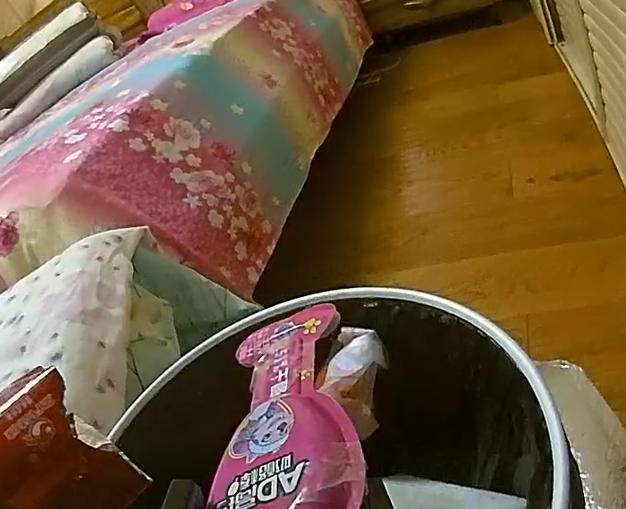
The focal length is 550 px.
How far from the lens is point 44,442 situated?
142mm

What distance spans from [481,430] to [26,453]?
17.6 cm

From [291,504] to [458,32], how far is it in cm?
226.5

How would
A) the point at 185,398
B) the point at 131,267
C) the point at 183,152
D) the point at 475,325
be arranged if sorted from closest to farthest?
the point at 475,325 → the point at 185,398 → the point at 131,267 → the point at 183,152

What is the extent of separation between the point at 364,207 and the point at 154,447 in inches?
41.67

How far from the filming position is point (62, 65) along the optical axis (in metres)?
1.840

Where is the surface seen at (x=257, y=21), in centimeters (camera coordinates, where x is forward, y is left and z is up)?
(129.1, 12.7, 58.5)

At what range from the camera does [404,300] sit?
0.755ft

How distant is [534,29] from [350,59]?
725 mm

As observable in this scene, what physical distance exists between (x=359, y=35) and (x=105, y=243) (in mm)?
1723

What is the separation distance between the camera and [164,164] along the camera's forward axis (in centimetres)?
82.3

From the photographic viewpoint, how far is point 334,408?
0.405 ft

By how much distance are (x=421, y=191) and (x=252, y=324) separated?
1.018m

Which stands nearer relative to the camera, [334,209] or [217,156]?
[217,156]

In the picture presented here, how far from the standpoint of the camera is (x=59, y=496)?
0.463ft

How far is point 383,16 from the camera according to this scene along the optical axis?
2.067 metres

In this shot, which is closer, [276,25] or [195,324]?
[195,324]

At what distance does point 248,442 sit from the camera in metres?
0.119

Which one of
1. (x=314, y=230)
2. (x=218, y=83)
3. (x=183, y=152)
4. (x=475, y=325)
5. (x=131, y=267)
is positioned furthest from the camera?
(x=314, y=230)

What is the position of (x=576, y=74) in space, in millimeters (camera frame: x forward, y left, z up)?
(1367, -729, 527)

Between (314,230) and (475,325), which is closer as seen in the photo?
(475,325)

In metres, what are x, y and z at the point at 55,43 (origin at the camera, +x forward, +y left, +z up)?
(1.800, 0.920, 0.825)

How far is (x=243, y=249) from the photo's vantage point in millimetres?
905
